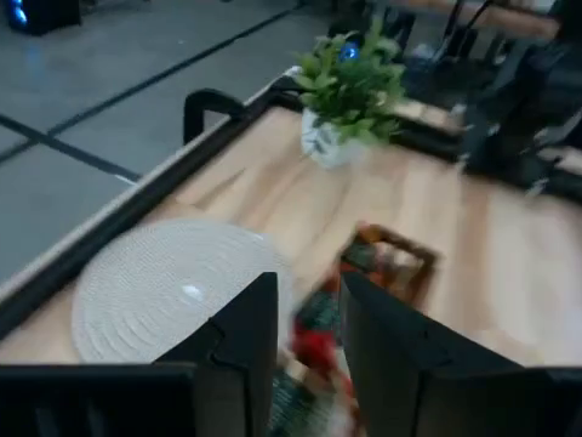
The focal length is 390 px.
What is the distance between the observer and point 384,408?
0.074 m

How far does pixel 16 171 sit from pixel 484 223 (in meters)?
1.867

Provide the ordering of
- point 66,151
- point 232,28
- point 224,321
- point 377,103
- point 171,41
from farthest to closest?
point 232,28
point 171,41
point 66,151
point 377,103
point 224,321

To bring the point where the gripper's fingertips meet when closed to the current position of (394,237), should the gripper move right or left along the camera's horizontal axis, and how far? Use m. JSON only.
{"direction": "right", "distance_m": 0.088}

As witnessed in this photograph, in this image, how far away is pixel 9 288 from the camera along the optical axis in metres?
0.304

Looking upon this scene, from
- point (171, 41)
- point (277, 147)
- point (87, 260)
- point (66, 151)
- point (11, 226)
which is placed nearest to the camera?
point (87, 260)

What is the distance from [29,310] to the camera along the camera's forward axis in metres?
0.306

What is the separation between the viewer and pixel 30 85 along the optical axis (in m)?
2.233

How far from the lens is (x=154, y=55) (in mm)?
2831

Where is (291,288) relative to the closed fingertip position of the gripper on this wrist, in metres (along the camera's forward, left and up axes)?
(0.262, 0.005, -0.046)

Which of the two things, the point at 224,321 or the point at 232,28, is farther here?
the point at 232,28

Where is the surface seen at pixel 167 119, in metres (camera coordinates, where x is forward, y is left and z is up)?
(2.172, 0.688, 0.551)

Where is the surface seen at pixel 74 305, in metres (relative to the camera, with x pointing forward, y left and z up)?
(0.316, 0.179, -0.072)

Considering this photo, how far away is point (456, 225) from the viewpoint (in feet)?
1.638

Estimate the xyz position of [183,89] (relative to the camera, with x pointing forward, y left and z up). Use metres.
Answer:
(2.484, 0.685, 0.823)

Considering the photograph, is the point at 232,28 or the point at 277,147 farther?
the point at 232,28

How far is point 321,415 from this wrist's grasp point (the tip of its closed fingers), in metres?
0.158

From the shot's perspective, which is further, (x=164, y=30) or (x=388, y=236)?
(x=164, y=30)

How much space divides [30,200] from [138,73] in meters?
1.352

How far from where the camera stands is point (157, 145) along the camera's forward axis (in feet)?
6.454

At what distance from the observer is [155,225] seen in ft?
1.313

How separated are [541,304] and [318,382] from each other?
0.989ft

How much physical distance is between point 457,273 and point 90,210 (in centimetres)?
150.1

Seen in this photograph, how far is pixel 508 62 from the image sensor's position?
21.95 inches

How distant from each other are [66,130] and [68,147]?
0.523 ft

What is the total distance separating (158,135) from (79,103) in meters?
0.554

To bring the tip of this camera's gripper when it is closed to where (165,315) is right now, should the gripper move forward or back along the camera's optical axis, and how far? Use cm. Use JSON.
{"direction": "forward", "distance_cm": 21.6}
